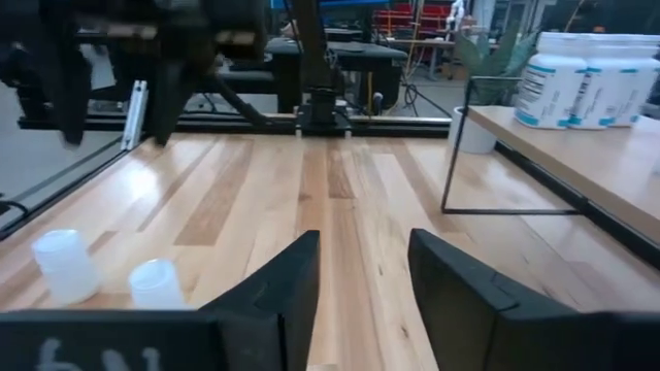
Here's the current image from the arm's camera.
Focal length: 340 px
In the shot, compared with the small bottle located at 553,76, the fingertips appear lower.
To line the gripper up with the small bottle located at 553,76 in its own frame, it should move 18.7 centimeters to the right and 4.7 centimeters up.
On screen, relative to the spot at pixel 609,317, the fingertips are higher.
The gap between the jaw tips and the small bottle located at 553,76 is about 29.2 centimeters.
